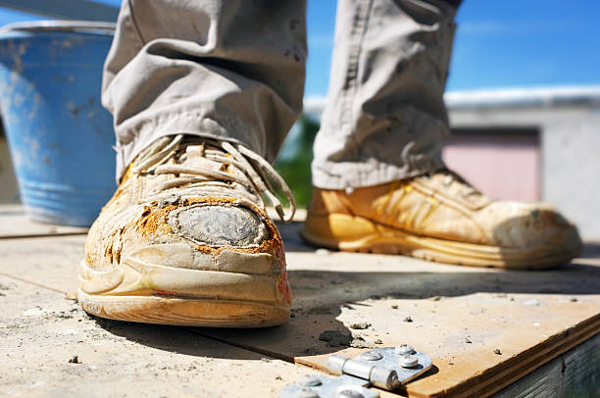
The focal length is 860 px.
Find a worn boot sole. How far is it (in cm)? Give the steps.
Position in the image: (424, 245)
Edge pixels: (304, 229), (573, 257)
Size in the image = √((573 - 304)² + (257 - 229)²) = 270 px
True size ≈ 28.4 cm
Depth = focal length × true size / size in the image = 860 × 28.4 / 270 = 90.5 cm
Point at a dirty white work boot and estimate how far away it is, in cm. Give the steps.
Position in the image: (440, 223)
Edge pixels: (309, 210), (579, 239)
Size in the image = √((579 - 309)² + (239 - 210)²) = 272 px
True size ≈ 28.1 cm
Depth = focal length × true size / size in the image = 860 × 28.1 / 272 = 88.8 cm
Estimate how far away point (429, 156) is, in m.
0.91
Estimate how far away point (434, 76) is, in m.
0.91
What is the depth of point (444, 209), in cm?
88.8
